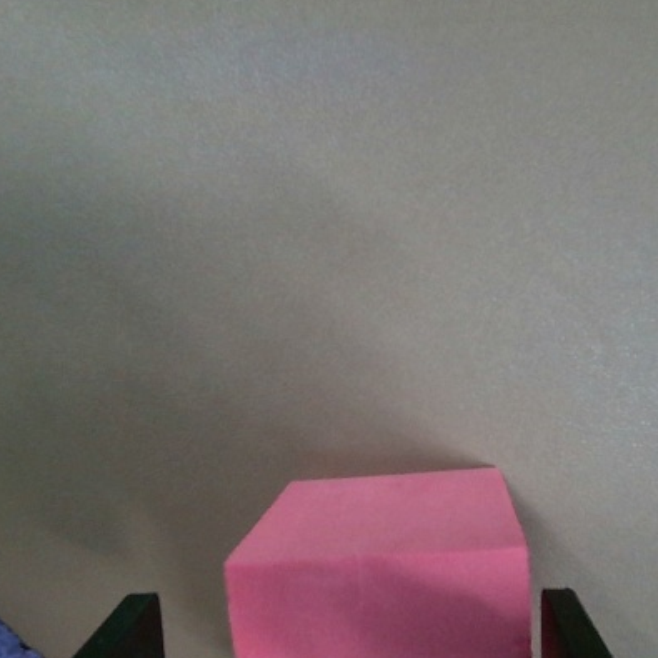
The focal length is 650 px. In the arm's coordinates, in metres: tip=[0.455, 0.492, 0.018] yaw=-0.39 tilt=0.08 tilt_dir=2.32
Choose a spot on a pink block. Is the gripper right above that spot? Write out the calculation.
Pink block: pixel (378, 590)
Spot straight below the gripper: (352, 598)
Gap right in the picture ≈ 0.009 m
Gap up in the picture ≈ 0.019 m
Picture right, in the arm's axes = (cos(yaw), sin(yaw)) = (cos(-0.39), sin(-0.39)) = (0.925, -0.380)
Picture up, in the arm's axes = (-sin(yaw), cos(yaw)) = (0.380, 0.925)
Move = gap right × picture right + gap up × picture up = 0.009 × (0.925, -0.380) + 0.019 × (0.380, 0.925) = (0.016, 0.014) m
Goal = tip + move = (0.455, 0.492) + (0.016, 0.014) = (0.471, 0.506) m
Length of the move = √(0.016² + 0.014²) = 0.021 m
Lined up (within 0.02 m)? 0.021 ≥ 0.02, so no
